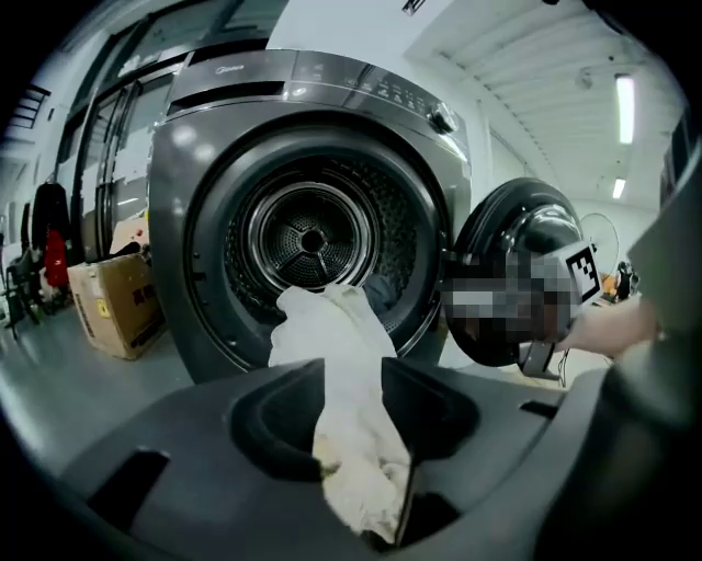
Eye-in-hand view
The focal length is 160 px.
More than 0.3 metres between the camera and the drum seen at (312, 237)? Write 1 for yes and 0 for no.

1

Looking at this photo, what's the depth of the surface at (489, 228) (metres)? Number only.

0.247

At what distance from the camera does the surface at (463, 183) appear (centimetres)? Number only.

28.2

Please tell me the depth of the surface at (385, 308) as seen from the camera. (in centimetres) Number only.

40.7

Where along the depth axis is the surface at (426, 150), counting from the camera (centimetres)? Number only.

22.9

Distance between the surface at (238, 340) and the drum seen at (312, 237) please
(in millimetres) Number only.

522

